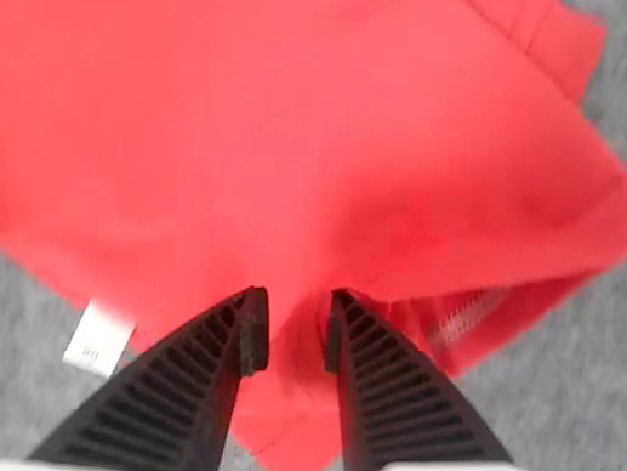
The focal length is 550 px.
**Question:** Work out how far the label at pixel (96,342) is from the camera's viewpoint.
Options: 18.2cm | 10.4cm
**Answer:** 18.2cm

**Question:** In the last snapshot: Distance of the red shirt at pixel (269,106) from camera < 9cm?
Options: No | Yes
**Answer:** No

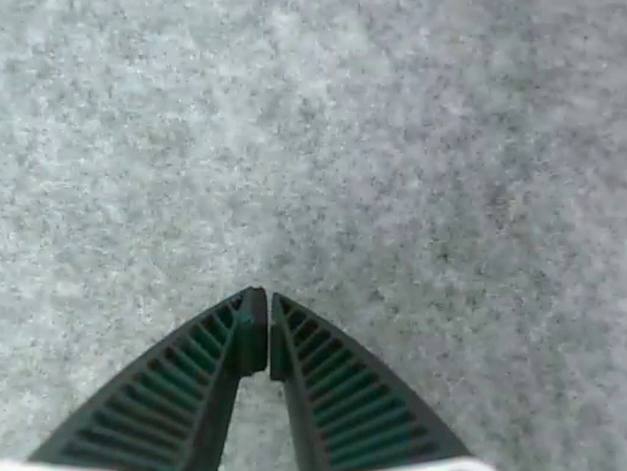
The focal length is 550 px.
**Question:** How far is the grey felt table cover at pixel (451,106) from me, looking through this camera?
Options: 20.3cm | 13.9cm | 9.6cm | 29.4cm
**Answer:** 13.9cm

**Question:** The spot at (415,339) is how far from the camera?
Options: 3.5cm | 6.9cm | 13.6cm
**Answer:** 13.6cm

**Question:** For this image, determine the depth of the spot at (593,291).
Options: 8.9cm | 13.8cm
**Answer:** 13.8cm

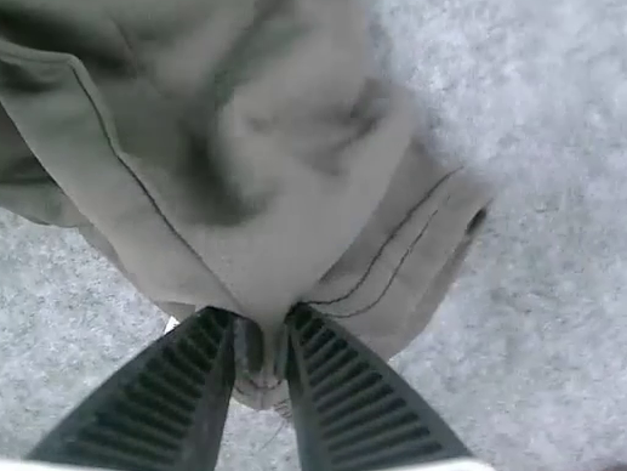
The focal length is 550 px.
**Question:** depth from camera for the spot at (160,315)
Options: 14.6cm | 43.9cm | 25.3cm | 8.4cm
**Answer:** 25.3cm

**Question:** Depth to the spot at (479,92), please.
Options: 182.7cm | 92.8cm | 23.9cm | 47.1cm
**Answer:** 23.9cm

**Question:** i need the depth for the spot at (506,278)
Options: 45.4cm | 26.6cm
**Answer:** 26.6cm

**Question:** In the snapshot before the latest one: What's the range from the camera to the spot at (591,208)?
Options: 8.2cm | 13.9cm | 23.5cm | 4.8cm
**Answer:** 13.9cm

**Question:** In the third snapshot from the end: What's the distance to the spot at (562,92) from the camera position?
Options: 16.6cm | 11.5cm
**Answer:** 16.6cm

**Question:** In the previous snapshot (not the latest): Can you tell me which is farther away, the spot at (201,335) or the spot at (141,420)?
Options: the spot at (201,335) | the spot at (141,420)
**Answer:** the spot at (201,335)

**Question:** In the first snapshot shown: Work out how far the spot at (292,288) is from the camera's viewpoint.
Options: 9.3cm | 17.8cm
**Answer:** 17.8cm

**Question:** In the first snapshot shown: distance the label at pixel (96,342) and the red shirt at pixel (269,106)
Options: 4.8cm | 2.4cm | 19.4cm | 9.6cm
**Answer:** 9.6cm

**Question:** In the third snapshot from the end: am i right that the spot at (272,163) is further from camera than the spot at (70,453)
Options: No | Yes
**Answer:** Yes

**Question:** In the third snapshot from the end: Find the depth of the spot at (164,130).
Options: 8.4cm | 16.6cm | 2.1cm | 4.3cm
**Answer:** 16.6cm

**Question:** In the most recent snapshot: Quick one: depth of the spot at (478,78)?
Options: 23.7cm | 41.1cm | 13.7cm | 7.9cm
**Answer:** 23.7cm

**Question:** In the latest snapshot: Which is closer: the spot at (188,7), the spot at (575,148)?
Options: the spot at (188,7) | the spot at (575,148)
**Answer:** the spot at (188,7)

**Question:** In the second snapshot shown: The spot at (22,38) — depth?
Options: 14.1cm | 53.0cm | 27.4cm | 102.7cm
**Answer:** 14.1cm

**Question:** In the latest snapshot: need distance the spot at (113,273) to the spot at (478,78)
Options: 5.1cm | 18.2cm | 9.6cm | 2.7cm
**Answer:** 18.2cm

